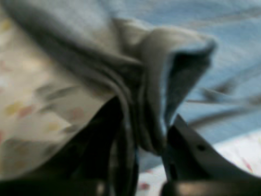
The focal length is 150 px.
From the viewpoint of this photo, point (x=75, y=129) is 15.0cm away.
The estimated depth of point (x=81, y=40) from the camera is 12.7cm.
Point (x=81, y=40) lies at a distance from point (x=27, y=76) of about 6.0cm.
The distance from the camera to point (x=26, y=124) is 14.0cm.
